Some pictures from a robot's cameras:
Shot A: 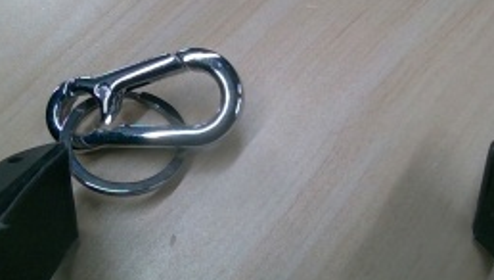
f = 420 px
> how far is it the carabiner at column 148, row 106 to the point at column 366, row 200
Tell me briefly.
About 0.061 metres, straight-line.
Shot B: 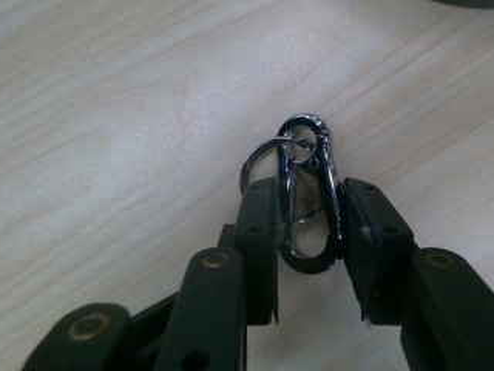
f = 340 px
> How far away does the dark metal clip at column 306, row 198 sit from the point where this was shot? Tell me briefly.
Its depth is about 0.096 metres.
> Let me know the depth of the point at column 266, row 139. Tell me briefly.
Roughly 0.111 metres from the viewpoint.
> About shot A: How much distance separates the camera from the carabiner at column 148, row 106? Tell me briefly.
It's 0.110 metres away.
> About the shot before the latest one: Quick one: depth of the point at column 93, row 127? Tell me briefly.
Around 0.106 metres.
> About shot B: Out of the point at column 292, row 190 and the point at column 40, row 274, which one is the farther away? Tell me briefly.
The farther one is the point at column 40, row 274.
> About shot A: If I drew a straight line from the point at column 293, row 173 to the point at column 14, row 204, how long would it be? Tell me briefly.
About 0.062 metres, straight-line.
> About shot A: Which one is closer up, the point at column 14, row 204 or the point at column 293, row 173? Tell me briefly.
The point at column 14, row 204, I think.
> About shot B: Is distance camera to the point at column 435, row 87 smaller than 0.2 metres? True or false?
true
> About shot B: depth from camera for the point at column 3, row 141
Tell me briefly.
Somewhere near 0.111 metres.
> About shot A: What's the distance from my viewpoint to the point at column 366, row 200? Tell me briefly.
The camera is 0.102 metres from the point at column 366, row 200.
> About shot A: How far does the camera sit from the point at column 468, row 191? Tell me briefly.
0.104 metres or so.
